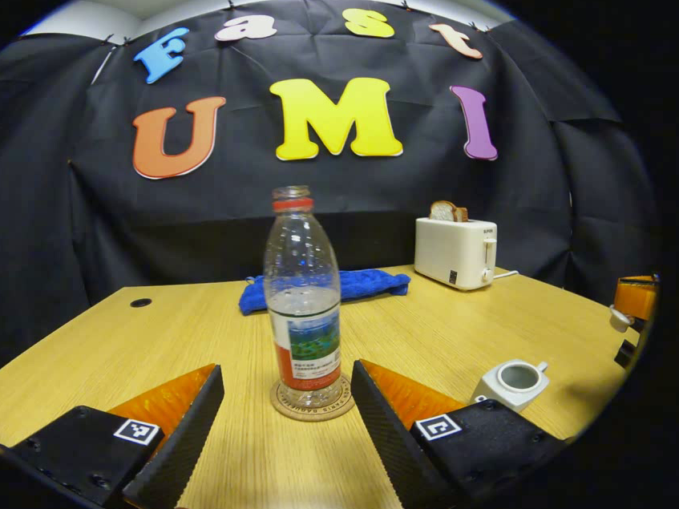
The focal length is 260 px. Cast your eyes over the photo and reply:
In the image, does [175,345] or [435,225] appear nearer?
[175,345]

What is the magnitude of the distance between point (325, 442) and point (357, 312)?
0.926ft

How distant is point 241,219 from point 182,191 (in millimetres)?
183

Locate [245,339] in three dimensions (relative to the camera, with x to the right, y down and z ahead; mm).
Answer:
(-134, 142, 337)

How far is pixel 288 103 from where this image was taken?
561mm

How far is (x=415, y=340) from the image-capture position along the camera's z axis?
337 millimetres

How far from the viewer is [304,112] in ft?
1.879

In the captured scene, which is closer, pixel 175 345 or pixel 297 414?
pixel 297 414

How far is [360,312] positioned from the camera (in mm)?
433

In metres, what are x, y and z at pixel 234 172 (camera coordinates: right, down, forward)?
(-0.252, -0.235, 0.568)

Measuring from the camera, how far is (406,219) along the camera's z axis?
2.180 ft

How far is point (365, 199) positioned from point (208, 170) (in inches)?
16.05

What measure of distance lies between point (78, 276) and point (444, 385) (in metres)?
0.926

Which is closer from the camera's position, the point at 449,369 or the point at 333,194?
the point at 449,369

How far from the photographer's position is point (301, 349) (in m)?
0.190

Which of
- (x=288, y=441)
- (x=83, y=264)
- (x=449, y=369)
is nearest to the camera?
(x=288, y=441)

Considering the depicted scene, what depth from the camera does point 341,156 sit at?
60.7 cm

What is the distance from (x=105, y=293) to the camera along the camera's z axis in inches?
20.64

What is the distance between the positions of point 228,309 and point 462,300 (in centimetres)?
46.6

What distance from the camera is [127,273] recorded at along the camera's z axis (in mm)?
545

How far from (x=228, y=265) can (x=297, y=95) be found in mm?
557

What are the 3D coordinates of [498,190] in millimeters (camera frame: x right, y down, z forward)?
(533, -236, 703)

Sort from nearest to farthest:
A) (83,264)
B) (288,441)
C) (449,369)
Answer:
(288,441) → (449,369) → (83,264)
